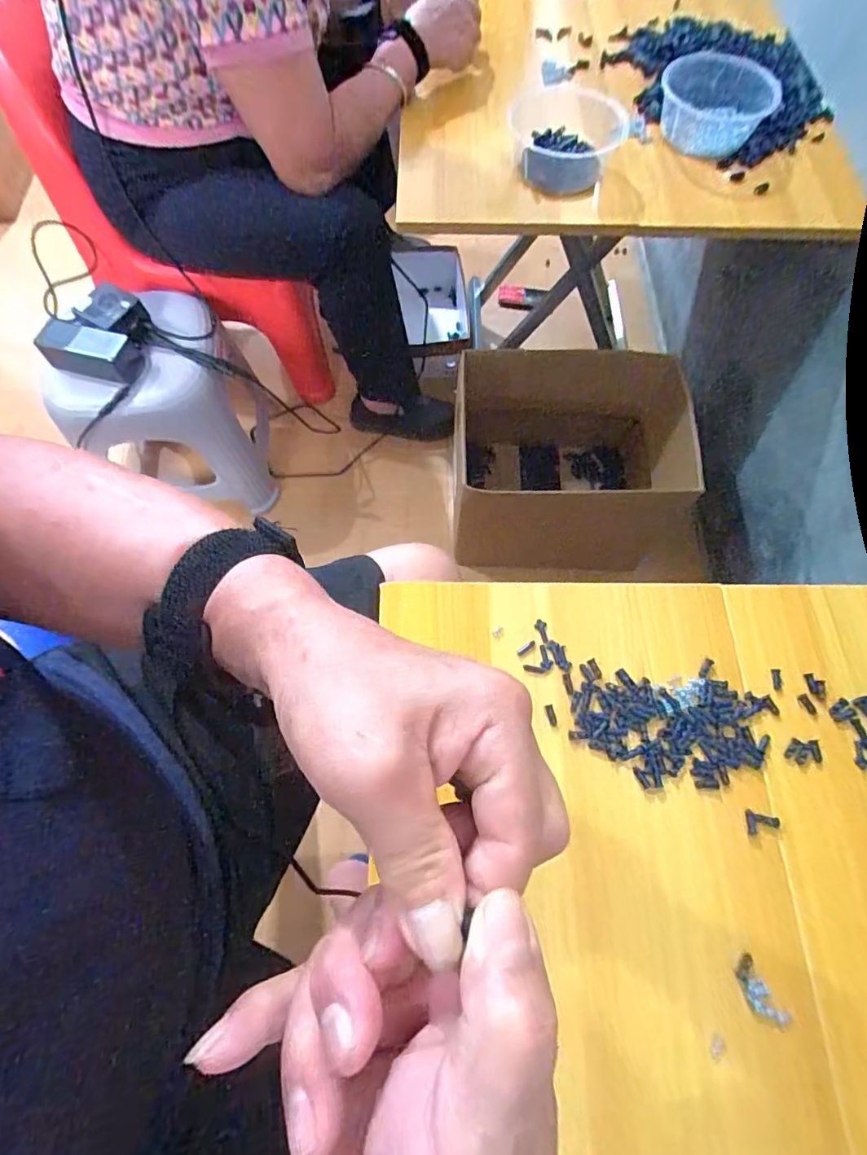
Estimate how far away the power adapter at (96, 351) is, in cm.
82.6
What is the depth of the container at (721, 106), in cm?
69.7
